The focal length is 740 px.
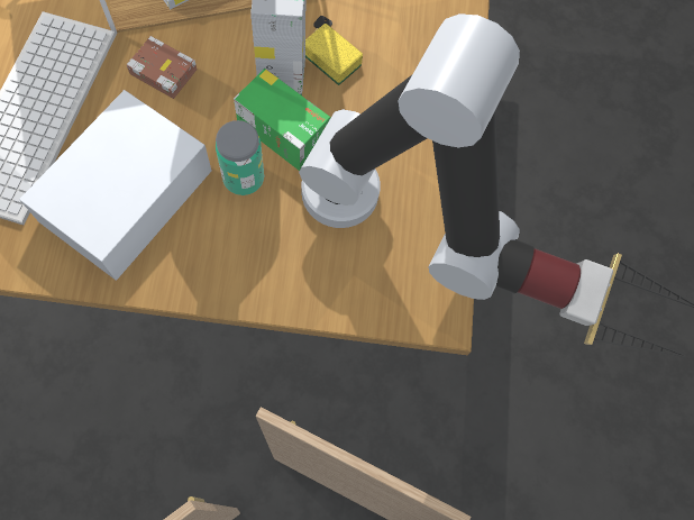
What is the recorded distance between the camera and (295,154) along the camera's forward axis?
110.4 cm

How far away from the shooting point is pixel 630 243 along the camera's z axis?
193.5cm

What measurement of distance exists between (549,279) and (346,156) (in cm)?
30.7

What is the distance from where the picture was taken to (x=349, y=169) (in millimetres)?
969

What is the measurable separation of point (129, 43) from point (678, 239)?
144.9 cm

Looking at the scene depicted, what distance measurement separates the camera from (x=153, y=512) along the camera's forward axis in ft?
5.425

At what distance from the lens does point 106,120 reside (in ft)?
3.483

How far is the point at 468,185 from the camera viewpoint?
84.2 centimetres

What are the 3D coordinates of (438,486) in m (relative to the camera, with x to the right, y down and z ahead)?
(0.206, 0.513, 1.711)

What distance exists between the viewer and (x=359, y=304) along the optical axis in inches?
42.69

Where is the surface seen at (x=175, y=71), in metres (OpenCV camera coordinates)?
(-0.272, -0.300, 1.162)

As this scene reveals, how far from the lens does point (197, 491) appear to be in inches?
65.91

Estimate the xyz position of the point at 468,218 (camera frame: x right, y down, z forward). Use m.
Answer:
(0.145, -0.050, 0.895)

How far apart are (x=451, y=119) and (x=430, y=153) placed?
17.44 inches

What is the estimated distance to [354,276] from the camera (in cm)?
109.8

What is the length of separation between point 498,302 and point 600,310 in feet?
2.886

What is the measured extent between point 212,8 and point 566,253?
1.116 metres
